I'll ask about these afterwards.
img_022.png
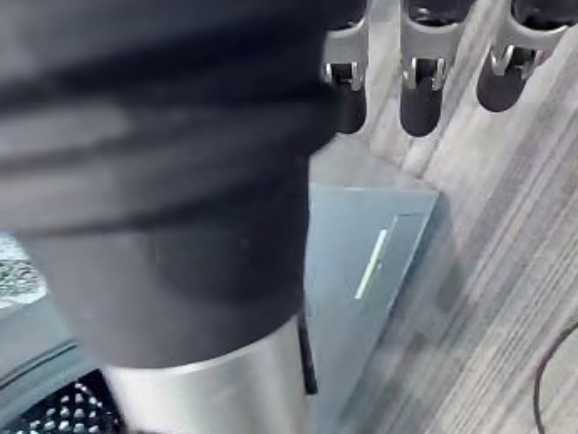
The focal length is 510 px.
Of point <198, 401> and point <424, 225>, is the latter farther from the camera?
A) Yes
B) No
A
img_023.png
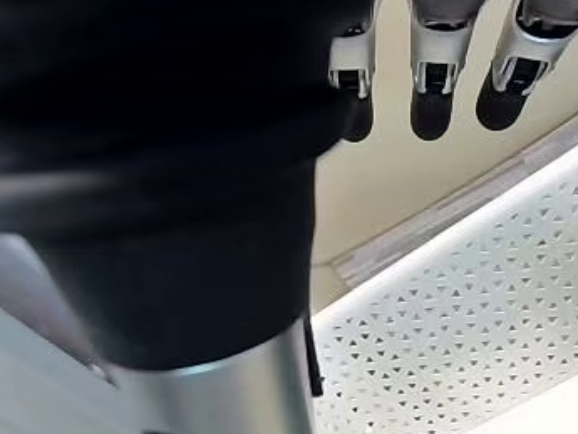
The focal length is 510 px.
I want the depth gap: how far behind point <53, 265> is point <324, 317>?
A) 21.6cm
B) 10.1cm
A
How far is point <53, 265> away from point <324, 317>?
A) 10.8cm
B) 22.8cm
B
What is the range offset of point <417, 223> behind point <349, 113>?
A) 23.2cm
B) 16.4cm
A
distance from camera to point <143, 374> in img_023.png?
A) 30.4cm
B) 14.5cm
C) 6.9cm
C
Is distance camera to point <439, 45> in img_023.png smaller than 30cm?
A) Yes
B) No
A
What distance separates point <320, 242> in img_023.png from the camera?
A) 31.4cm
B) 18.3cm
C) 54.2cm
A
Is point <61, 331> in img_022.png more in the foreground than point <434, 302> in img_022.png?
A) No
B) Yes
B
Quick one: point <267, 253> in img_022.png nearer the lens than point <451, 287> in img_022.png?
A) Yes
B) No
A
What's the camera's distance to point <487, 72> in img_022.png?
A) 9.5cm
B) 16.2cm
B
